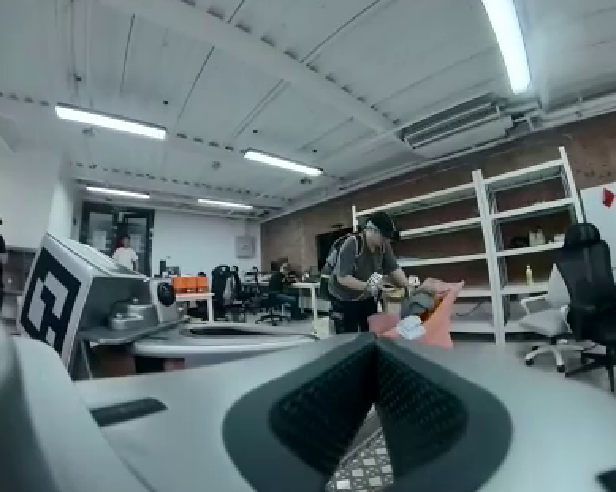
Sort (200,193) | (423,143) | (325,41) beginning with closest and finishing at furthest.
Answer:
(325,41), (423,143), (200,193)

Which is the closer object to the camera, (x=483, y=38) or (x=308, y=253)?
(x=483, y=38)

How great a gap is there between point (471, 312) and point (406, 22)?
10.213 feet

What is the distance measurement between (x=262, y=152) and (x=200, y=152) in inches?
47.67

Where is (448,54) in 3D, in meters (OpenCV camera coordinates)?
(1.135, -1.680, 1.423)

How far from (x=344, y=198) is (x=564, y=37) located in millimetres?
4000

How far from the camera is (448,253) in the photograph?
2.684m

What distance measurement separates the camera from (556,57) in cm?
99.7

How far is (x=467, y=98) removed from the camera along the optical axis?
1.847m

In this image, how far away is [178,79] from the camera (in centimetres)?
200.8

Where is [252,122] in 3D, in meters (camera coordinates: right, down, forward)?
(-0.730, -1.453, 2.726)

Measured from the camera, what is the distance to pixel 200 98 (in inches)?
90.28

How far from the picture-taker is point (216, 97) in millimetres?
2277

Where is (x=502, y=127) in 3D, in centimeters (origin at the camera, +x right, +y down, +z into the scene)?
(218.1, -135.5, 191.4)

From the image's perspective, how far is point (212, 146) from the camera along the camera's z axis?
3239 millimetres

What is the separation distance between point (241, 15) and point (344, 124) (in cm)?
168.6

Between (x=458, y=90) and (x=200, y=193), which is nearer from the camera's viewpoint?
(x=458, y=90)

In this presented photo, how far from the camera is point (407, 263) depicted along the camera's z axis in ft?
8.945

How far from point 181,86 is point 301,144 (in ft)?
5.480

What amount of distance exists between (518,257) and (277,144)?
3.369m

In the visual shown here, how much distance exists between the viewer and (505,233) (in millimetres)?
2044

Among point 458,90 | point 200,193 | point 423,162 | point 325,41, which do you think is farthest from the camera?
point 200,193
